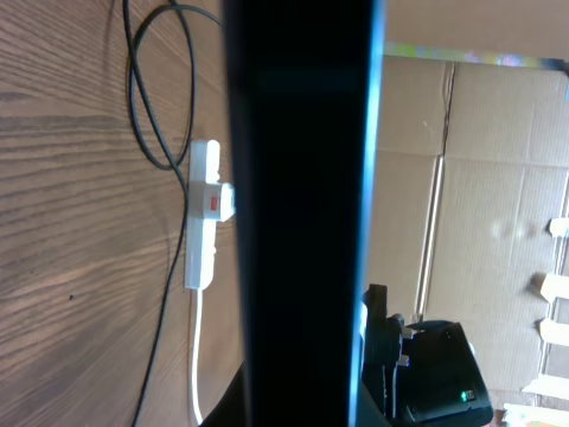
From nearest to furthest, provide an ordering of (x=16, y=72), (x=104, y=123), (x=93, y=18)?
(x=16, y=72) < (x=93, y=18) < (x=104, y=123)

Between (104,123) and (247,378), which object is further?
(104,123)

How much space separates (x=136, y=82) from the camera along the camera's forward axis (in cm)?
35.0

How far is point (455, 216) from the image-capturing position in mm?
877

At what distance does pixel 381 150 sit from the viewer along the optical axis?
34.78 inches

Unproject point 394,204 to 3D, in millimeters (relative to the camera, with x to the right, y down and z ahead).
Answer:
(259, -21, 894)

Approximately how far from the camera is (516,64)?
81.8 centimetres

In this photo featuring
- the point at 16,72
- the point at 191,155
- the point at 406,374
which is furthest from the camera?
the point at 191,155

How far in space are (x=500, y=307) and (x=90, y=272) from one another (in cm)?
90.2

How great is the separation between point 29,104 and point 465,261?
0.89 metres

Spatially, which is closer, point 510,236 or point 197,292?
point 197,292

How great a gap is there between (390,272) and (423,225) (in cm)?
13.6

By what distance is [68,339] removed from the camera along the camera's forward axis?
0.30m

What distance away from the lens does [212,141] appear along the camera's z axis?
0.53 metres

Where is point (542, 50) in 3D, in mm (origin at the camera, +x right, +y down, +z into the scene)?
(515, -325, 735)

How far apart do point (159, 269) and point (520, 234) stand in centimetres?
80.5

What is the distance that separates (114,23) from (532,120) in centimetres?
86.2

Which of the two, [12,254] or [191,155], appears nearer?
[12,254]

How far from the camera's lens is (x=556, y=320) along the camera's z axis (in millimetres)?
876

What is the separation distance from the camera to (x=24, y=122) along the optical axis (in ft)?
0.78

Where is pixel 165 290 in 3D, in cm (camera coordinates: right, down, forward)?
(-14.4, 9.3, 47.4)

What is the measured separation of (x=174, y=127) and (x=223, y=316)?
0.43m

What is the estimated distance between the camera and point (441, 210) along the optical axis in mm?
880
